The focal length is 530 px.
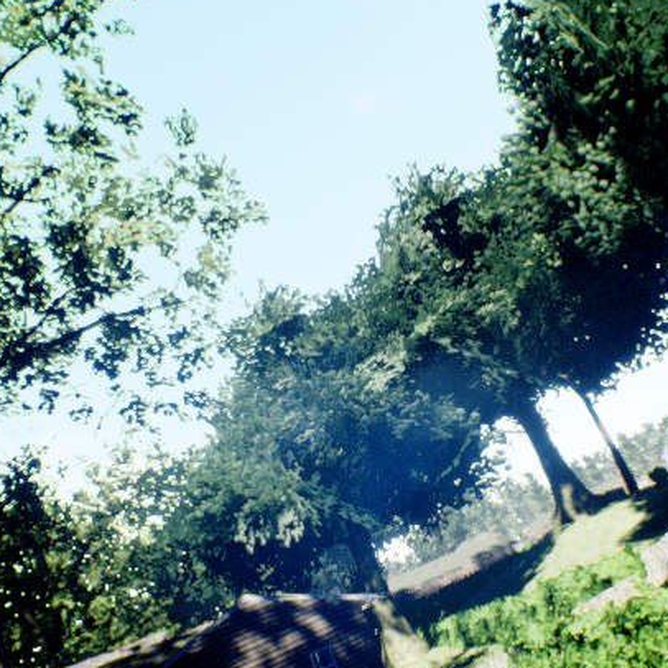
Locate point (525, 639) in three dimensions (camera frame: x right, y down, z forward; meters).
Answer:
(5.60, 8.93, 13.95)

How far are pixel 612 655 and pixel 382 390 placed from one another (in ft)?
57.9

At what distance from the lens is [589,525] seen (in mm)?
34153

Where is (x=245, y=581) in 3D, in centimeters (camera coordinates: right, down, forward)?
(-579, 1649, 3349)

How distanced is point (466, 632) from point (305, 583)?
1211 cm

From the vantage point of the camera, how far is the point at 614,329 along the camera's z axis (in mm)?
34914

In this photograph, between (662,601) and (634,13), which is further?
(634,13)

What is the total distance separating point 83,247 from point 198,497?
17.5m

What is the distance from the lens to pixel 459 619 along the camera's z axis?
27.8 m

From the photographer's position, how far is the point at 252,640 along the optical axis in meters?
20.9

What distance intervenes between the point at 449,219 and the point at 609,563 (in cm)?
2818

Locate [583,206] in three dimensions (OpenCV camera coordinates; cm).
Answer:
(866, -430, 1831)

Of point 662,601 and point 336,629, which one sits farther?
point 336,629

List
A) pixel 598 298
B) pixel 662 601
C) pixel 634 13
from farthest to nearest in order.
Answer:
pixel 598 298 > pixel 634 13 > pixel 662 601

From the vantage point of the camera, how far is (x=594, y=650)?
1187 cm

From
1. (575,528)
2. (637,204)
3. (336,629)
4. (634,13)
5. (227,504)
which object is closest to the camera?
(634,13)

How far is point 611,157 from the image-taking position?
19.7 m

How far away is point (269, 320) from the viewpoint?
35.5 meters

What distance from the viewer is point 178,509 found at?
32331 mm

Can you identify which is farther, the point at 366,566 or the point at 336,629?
the point at 366,566

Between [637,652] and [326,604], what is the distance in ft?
47.9

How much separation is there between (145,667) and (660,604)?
805 inches

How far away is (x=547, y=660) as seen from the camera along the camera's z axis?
517 inches
